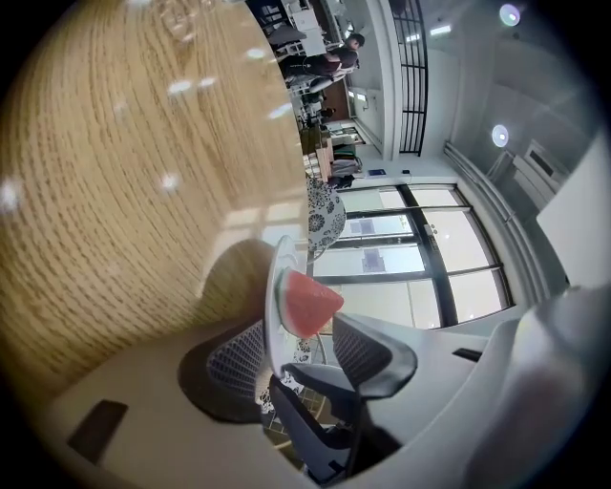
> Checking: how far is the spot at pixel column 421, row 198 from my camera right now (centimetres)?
281 centimetres
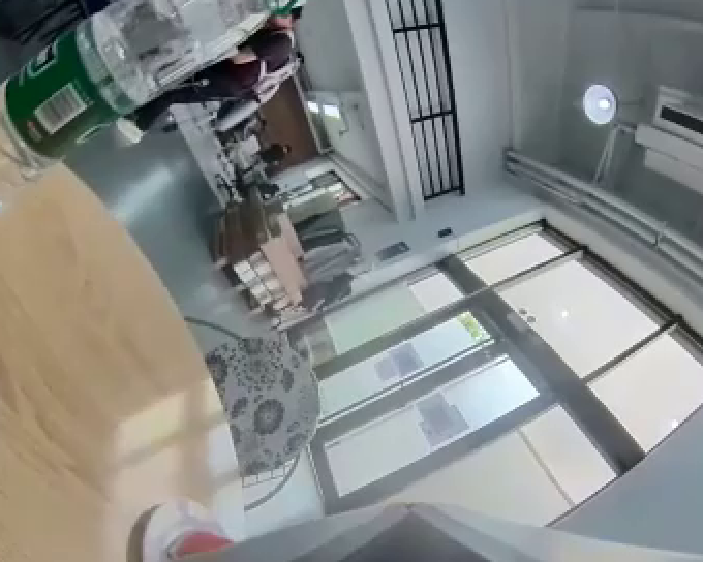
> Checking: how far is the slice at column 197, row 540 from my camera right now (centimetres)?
24 centimetres
